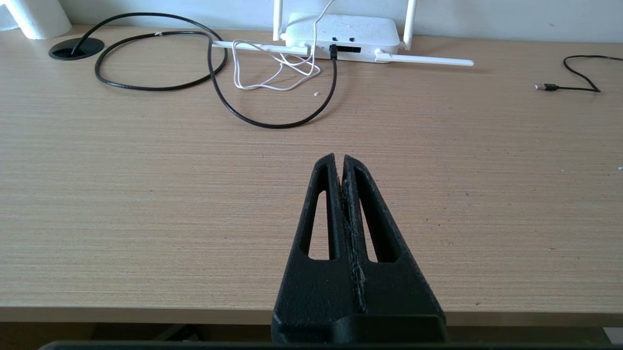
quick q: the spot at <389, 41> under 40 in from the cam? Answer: Yes
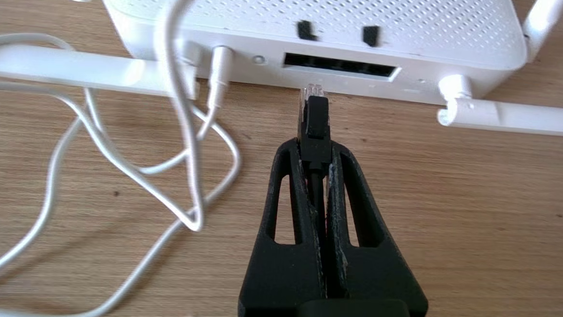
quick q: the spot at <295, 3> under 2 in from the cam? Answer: No
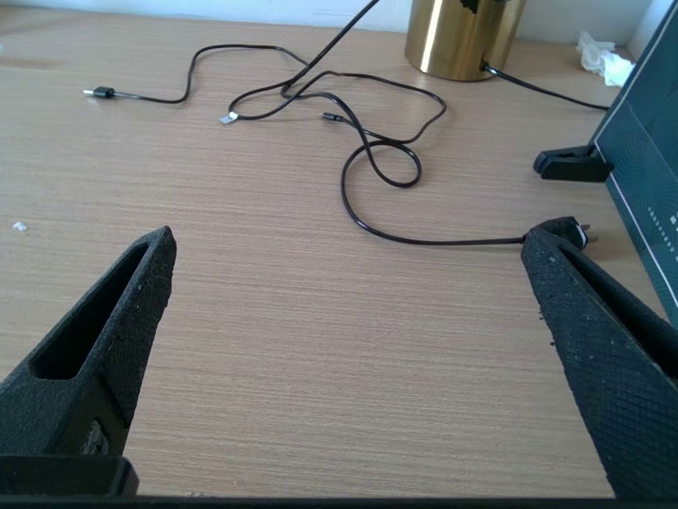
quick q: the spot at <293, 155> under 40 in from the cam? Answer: Yes
